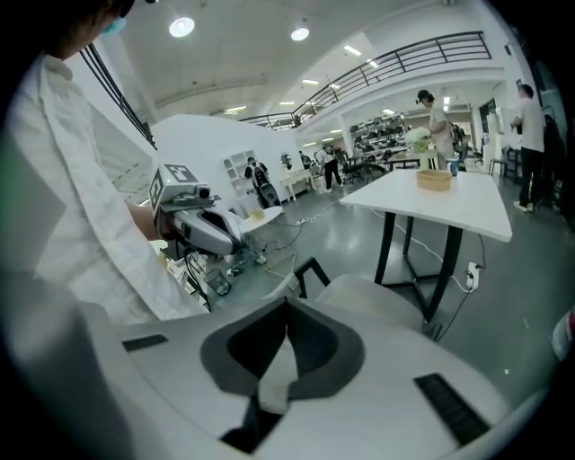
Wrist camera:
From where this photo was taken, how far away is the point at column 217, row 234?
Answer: about 17.0 centimetres
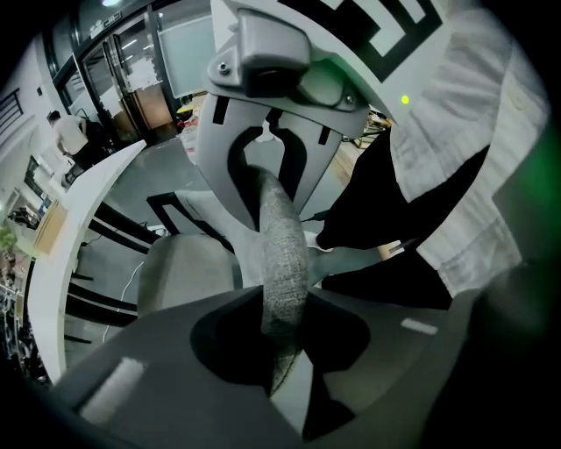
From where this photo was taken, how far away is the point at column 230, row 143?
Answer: about 6.6 centimetres
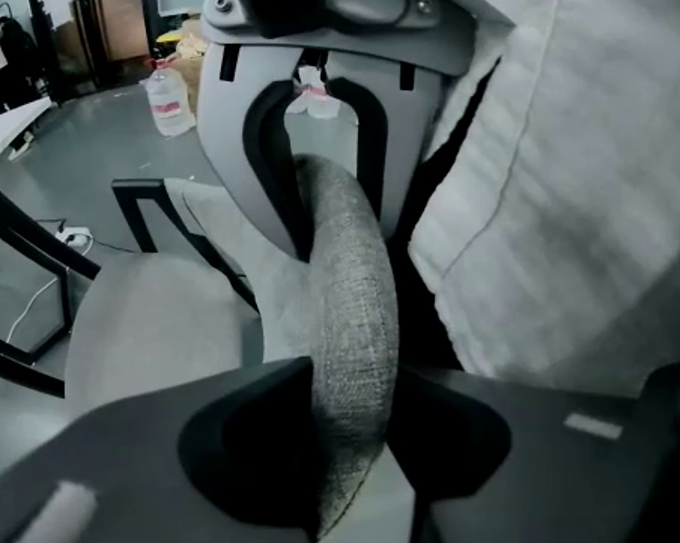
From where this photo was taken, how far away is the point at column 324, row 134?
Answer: about 145.3 centimetres
